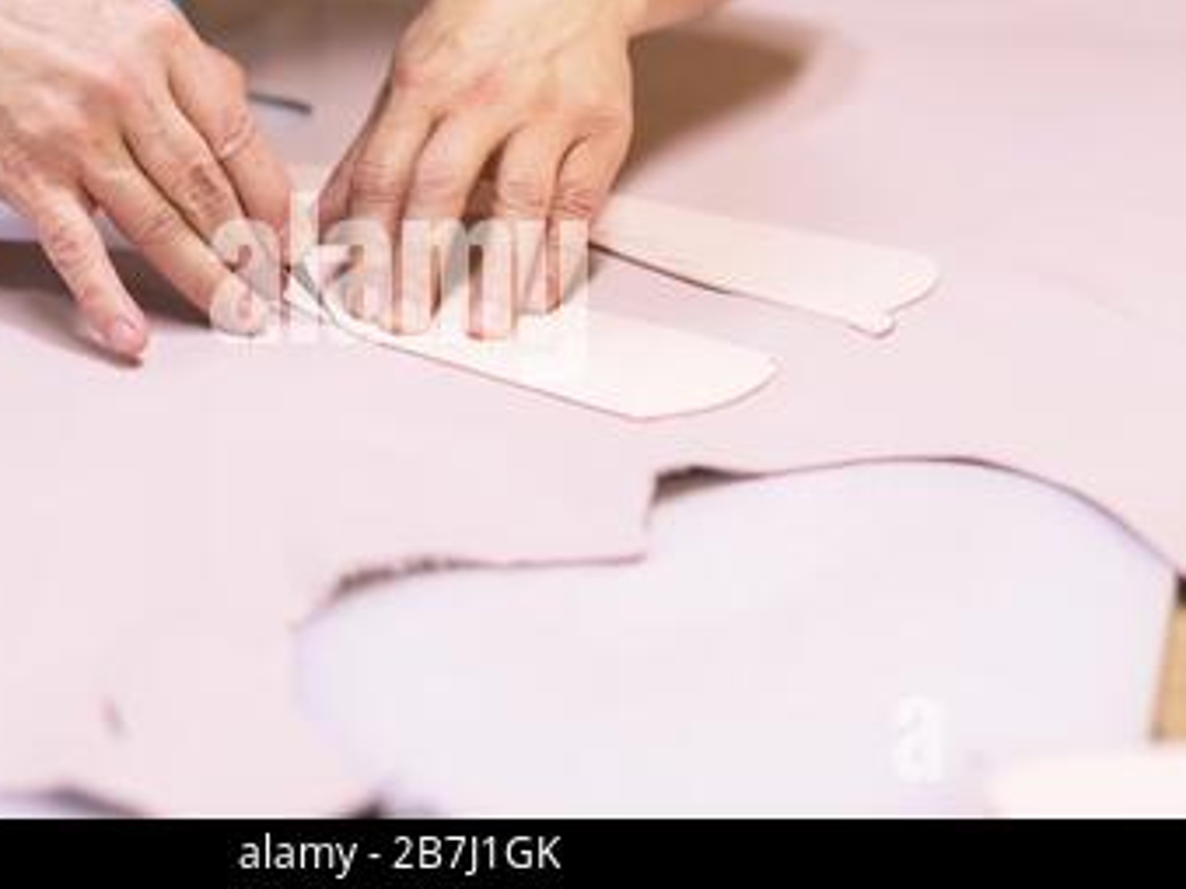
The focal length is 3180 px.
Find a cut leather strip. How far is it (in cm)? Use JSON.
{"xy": [565, 351], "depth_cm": 115.2}
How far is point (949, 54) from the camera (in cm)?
143.1
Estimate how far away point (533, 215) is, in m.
1.222
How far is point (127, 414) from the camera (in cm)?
110.2
